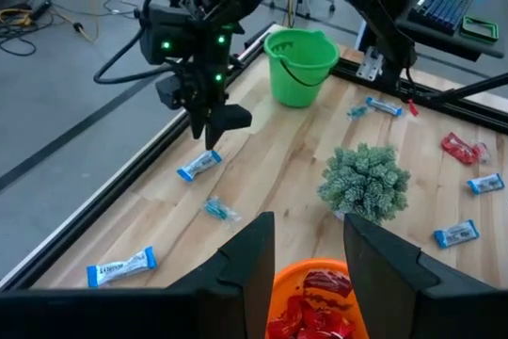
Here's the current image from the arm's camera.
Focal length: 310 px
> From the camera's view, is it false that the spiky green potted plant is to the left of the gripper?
yes
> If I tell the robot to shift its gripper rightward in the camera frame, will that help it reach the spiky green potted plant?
yes
